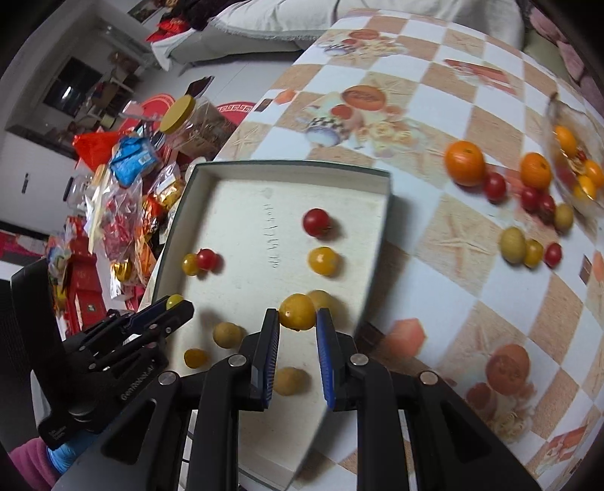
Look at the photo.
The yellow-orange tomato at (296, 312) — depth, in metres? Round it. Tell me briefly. That's 0.12 m.
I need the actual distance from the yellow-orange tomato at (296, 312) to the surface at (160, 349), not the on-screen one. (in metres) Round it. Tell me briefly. It's about 0.09 m.
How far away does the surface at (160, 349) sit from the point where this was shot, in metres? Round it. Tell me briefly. Estimated at 0.12 m.
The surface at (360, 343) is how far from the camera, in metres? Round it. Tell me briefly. Looks like 0.17 m.
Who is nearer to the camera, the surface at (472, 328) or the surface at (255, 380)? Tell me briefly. Going with the surface at (255, 380).
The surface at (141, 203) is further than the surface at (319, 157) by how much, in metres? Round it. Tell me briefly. 0.24 m behind.
